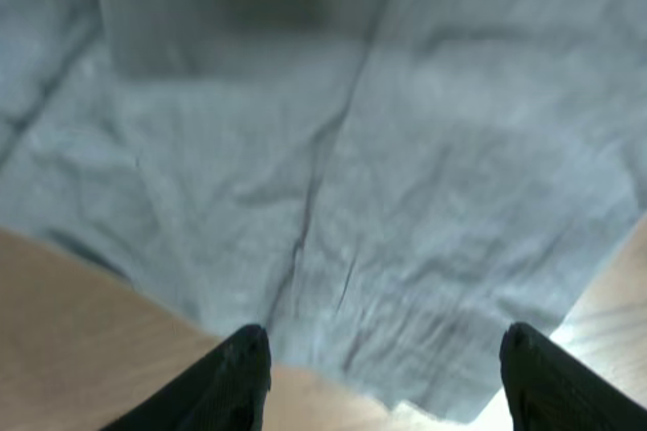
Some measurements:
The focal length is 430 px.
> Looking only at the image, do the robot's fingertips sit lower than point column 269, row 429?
No.
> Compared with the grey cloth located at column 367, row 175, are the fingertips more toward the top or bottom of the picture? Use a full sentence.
The fingertips are closer to the bottom edge than the grey cloth located at column 367, row 175.
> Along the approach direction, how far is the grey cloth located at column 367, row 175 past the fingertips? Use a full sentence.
Counting only the direction the gripper points, the grey cloth located at column 367, row 175 is ahead of the jaw tips by 11.2 cm.
